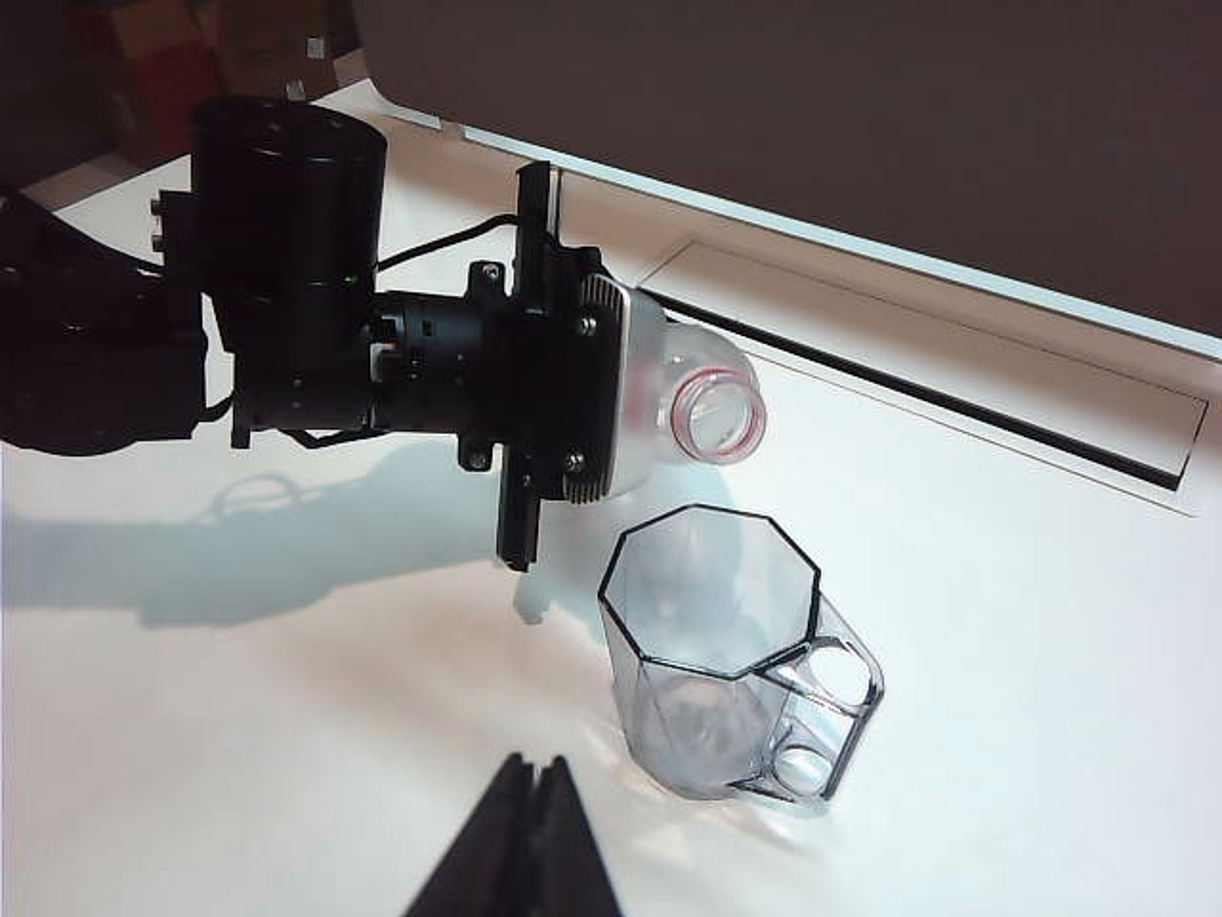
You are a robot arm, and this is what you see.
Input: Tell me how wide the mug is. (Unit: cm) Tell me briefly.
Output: Somewhere near 9.1 cm.
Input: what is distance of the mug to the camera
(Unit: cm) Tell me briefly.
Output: Approximately 29.5 cm.
